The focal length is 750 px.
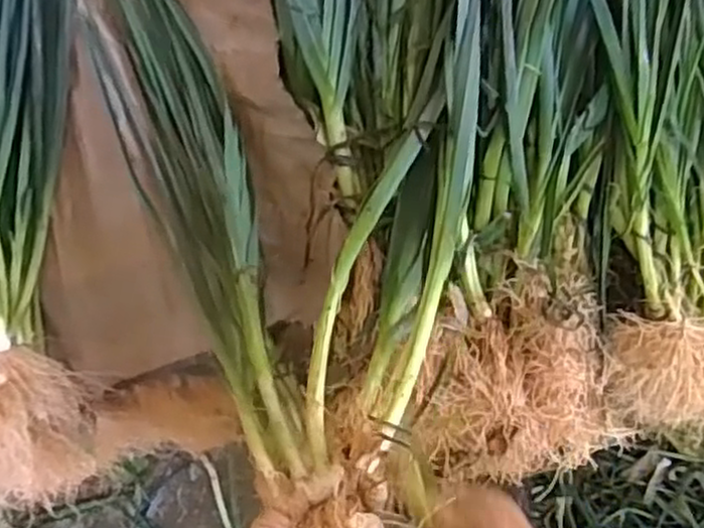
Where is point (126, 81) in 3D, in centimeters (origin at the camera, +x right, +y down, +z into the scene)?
(-22.0, -18.2, 82.2)

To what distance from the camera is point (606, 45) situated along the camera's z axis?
2.273ft

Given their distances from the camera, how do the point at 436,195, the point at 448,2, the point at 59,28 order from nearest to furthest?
the point at 436,195 < the point at 448,2 < the point at 59,28

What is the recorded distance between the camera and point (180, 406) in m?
0.901

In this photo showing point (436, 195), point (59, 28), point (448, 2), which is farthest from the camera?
point (59, 28)

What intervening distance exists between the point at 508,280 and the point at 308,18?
0.309 m

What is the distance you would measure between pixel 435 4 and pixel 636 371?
1.322 feet

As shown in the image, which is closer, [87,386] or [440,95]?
[440,95]

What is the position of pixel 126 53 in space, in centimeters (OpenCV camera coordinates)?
(-22.0, -21.0, 82.4)

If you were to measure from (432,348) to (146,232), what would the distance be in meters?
0.332

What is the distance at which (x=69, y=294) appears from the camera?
0.879 m

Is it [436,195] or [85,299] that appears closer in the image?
[436,195]

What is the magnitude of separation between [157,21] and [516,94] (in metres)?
0.383

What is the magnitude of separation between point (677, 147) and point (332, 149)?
12.80 inches

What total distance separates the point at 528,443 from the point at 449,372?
11.6cm

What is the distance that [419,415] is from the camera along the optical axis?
67.0 cm

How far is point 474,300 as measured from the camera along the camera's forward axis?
0.684 metres

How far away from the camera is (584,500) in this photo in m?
1.208

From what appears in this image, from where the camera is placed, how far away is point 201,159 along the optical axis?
0.771m

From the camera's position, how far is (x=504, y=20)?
27.12 inches

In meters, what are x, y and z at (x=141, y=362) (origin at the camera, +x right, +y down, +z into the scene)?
(-0.219, 0.110, 0.848)

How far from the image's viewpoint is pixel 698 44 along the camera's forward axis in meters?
0.675
